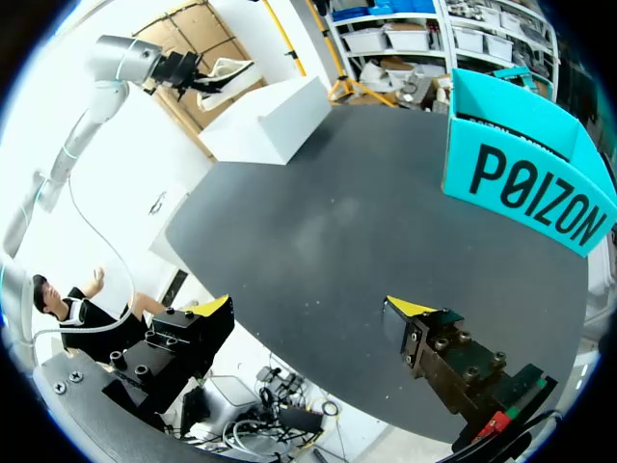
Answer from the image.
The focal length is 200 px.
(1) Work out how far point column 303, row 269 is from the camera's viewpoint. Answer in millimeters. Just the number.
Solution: 337
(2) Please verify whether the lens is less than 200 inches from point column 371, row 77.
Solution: yes
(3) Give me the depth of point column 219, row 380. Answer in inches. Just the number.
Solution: 28.5
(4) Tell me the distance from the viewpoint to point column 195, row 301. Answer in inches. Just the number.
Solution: 53.4
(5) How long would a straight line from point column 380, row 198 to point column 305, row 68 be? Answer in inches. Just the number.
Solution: 91.5
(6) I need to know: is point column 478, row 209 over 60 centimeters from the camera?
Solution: no
